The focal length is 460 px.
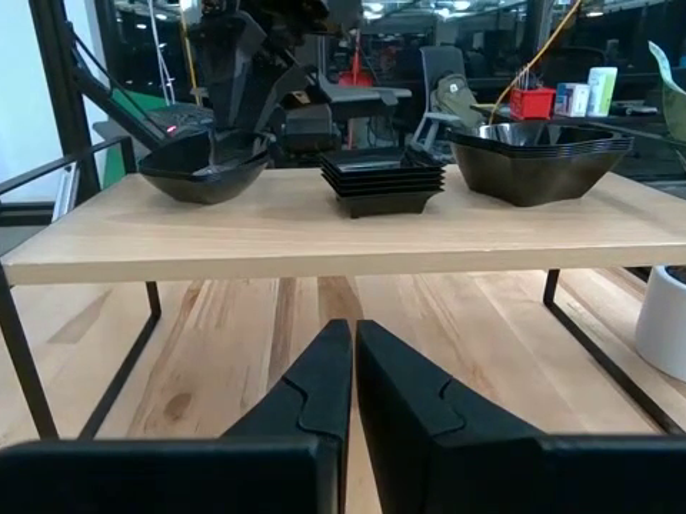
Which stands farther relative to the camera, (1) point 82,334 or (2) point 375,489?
(1) point 82,334

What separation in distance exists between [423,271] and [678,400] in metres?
0.26

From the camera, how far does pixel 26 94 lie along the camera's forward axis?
272.9 cm

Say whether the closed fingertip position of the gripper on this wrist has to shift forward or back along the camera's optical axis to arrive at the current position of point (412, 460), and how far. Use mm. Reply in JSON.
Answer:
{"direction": "back", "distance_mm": 44}

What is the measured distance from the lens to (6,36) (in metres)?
2.58

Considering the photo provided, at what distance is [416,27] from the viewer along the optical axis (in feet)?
11.71

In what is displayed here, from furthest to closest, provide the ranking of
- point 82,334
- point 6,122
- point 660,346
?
point 6,122
point 82,334
point 660,346

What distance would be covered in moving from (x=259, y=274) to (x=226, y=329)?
240 millimetres

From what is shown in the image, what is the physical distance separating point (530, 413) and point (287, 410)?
0.33 metres

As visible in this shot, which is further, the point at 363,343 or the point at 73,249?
the point at 73,249

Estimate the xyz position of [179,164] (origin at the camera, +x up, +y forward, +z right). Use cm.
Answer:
(6.8, 33.3, -12.1)

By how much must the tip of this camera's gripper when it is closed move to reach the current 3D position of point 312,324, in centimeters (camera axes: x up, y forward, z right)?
(-4.8, 34.6, -3.3)

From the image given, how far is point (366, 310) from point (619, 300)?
0.847 feet

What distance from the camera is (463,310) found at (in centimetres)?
47.5

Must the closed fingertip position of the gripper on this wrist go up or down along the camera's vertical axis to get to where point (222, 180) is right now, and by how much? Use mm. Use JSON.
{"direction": "up", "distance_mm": 70}

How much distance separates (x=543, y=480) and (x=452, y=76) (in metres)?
4.06

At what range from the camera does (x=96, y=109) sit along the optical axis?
71.3 cm

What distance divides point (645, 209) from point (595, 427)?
15.1cm

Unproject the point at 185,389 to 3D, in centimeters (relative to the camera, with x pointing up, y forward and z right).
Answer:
(-10.8, 36.8, -12.9)

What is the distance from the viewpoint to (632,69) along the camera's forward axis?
3650mm

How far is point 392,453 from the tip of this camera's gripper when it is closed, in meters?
0.04

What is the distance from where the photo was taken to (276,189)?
0.34 metres

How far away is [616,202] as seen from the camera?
0.31 meters

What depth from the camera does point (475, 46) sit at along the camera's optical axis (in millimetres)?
3667

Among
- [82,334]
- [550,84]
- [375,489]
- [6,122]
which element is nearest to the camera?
[375,489]

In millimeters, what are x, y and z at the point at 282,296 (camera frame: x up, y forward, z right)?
(-44, 510, -68)

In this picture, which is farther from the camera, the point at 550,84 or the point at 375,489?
the point at 550,84
